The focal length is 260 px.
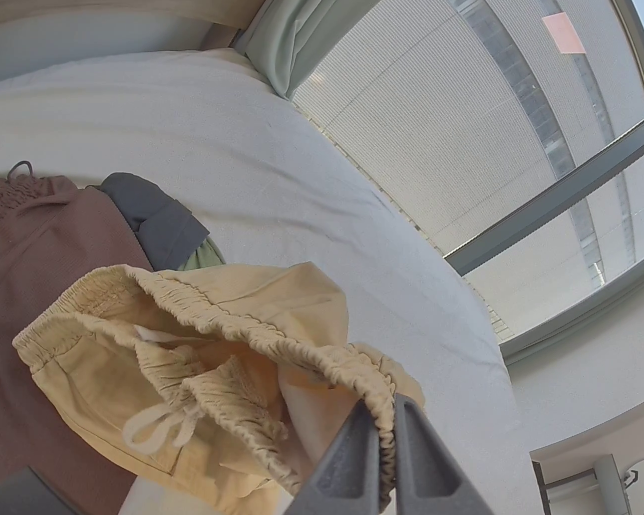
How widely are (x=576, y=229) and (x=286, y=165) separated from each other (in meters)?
1.642

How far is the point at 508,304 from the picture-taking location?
150.0cm

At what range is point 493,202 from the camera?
1213mm

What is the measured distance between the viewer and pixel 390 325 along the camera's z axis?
0.598 meters

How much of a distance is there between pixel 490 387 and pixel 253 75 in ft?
4.906

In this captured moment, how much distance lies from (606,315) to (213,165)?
7.902 feet

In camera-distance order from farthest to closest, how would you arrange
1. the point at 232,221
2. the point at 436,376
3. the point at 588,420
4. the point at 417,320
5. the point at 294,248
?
the point at 588,420 > the point at 417,320 > the point at 436,376 > the point at 294,248 > the point at 232,221

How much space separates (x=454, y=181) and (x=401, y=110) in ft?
1.504

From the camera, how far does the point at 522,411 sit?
1.328 metres

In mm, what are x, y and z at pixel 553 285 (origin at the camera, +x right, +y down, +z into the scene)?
(1585, 195, 1322)

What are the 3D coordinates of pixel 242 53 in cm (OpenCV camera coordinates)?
(-34.3, -77.8, 85.1)

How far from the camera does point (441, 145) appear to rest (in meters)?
1.095

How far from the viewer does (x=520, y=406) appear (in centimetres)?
136.2

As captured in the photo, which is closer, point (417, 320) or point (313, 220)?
point (313, 220)

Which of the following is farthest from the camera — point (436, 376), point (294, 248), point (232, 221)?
point (436, 376)

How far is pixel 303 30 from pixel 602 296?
2349 millimetres

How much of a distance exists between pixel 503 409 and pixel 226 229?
3.757ft

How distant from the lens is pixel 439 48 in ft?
2.741

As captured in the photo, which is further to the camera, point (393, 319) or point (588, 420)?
point (588, 420)

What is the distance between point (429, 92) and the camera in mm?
963

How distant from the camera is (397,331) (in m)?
0.601

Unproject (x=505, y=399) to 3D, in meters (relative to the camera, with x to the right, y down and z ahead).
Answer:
(0.770, 0.633, 0.844)
